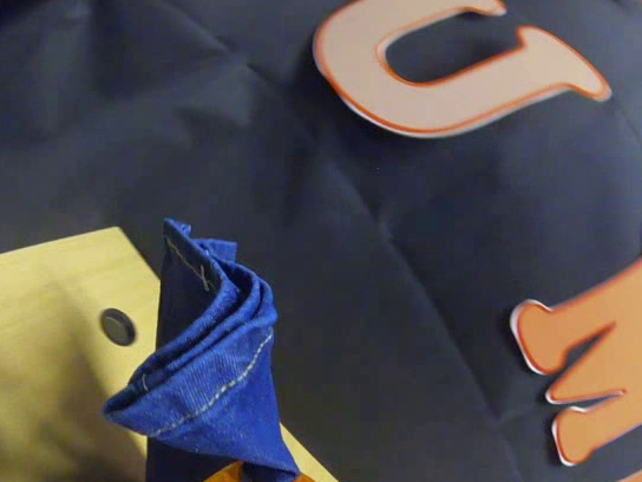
Which of these is closer to the viewer: the surface at (148, 228) or the surface at (522, 352)?
the surface at (522, 352)

How far away from the viewer does the surface at (4, 363) sit?
25 centimeters

How far off is the surface at (21, 219) from whoever took this picture?
48 centimeters

how far away is the surface at (129, 209) from the camera in this shot
53 centimeters

which of the surface at (253, 203) and the surface at (486, 92) does the camera see from farther away
the surface at (253, 203)

Tell me how far it is between the surface at (253, 203) and the surface at (148, 228).
18 centimeters

